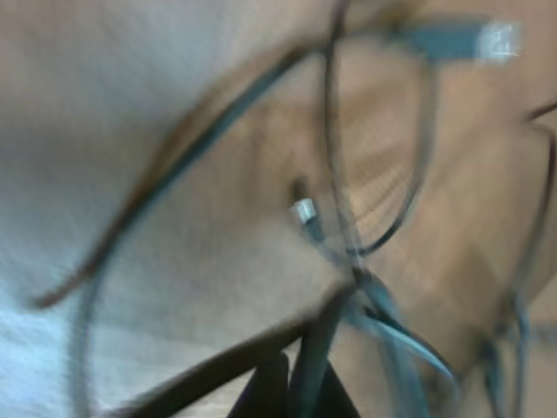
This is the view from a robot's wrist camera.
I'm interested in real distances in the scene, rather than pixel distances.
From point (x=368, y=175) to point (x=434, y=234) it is 11.3 centimetres.
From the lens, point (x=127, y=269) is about 16.8 centimetres away.
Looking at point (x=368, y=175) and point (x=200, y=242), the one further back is point (x=368, y=175).
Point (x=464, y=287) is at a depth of 43.6 centimetres.
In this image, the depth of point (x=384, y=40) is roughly 17.7 centimetres.
